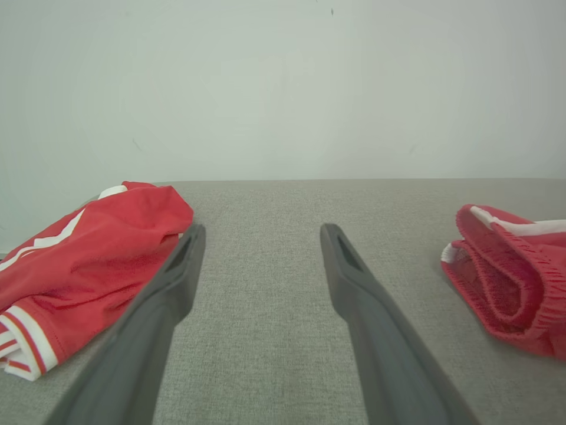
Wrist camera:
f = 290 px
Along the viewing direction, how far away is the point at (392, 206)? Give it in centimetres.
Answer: 37.4 cm
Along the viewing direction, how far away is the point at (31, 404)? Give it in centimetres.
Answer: 17.0 cm
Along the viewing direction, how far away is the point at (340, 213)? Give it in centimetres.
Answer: 35.7 cm
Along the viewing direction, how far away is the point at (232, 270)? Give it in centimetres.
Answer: 27.1 cm
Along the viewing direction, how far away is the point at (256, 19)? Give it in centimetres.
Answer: 52.2 cm
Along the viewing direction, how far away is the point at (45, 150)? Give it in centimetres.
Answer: 62.5 cm
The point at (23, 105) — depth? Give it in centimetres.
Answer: 58.0 cm
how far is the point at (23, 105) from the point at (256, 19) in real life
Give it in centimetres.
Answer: 53.5 cm
